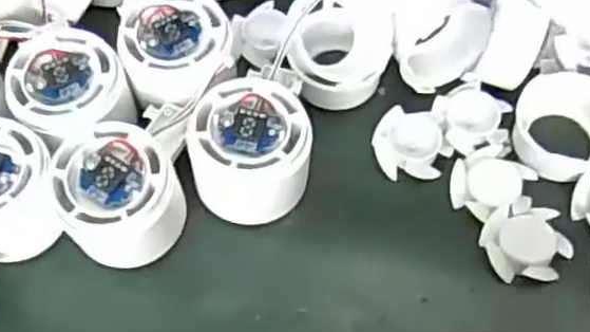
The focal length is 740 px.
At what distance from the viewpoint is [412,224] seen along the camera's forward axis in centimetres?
37.8

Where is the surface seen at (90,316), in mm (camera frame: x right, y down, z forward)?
(-101, 74, 358)

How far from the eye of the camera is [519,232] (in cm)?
36.2

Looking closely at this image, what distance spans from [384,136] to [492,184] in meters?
0.060

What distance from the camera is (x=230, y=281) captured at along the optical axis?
1.193ft

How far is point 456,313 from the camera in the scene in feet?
1.170

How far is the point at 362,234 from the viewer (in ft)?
1.235

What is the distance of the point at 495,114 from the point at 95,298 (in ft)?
0.749

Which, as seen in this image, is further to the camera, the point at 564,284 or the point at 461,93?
the point at 461,93

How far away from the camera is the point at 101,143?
1.136 feet

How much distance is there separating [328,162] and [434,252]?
7.3 centimetres

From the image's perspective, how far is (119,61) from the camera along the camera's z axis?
375mm

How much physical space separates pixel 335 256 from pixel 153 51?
0.454 feet

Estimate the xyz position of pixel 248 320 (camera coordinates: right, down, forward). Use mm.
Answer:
(-23, 75, 356)

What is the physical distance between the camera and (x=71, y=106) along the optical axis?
35.8cm

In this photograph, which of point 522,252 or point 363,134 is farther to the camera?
point 363,134

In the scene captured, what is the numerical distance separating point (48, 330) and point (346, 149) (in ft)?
0.588

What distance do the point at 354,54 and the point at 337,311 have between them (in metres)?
0.141

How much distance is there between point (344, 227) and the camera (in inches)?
14.88

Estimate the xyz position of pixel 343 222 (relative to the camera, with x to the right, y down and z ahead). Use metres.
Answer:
(0.025, 0.029, 0.379)
